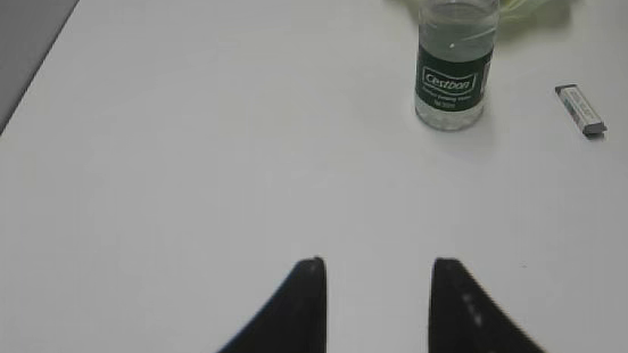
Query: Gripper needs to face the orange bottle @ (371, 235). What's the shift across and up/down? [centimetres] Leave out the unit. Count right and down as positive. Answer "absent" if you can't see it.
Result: absent
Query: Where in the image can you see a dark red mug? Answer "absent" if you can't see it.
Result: absent
